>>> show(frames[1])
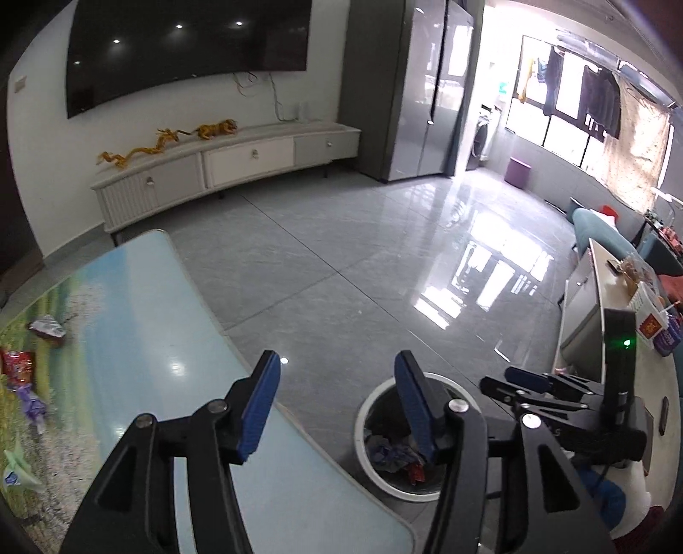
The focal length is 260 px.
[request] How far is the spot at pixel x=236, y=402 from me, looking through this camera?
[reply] approximately 0.08 metres
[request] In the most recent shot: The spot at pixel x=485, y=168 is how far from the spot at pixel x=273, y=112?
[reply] approximately 3.10 metres
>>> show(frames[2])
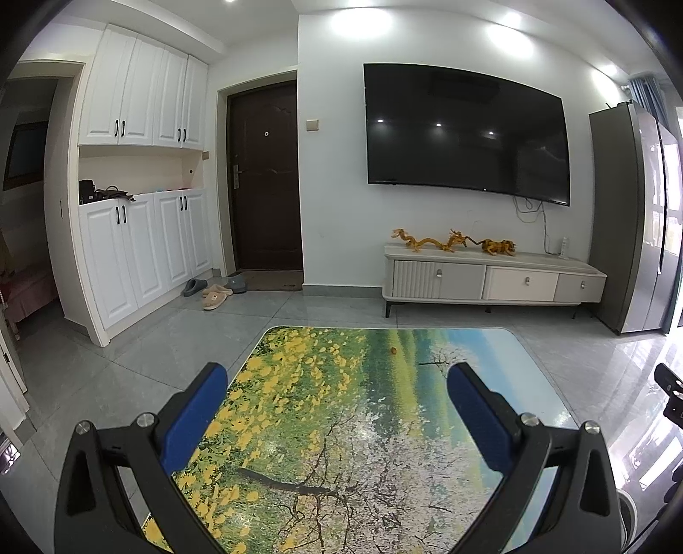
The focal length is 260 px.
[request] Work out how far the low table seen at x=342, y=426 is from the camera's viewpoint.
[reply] approximately 0.33 metres
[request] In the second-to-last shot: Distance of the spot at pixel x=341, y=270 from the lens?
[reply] approximately 1.09 metres
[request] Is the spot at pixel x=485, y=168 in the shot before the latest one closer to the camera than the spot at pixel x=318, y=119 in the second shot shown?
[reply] no
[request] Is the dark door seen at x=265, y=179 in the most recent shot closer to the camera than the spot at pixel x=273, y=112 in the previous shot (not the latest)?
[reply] no
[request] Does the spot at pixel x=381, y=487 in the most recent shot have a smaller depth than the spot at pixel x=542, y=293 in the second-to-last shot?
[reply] yes
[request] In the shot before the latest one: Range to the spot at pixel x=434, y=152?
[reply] approximately 1.98 metres
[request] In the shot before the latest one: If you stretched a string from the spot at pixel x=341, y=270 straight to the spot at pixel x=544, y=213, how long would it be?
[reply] approximately 2.71 metres
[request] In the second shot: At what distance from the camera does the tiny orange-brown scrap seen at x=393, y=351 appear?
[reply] approximately 0.50 metres
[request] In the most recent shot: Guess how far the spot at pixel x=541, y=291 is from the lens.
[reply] approximately 1.38 metres
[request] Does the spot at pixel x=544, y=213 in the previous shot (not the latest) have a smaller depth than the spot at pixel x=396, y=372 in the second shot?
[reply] no
